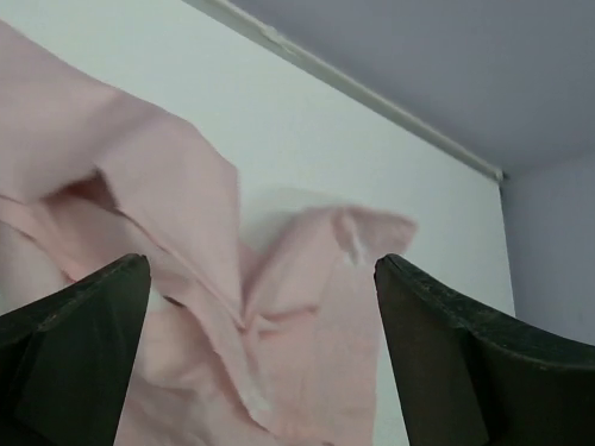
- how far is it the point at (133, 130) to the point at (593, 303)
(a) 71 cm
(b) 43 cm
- (a) 71 cm
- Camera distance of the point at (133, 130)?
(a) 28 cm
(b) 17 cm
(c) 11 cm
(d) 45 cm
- (a) 28 cm
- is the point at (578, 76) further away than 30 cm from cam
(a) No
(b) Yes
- (b) Yes
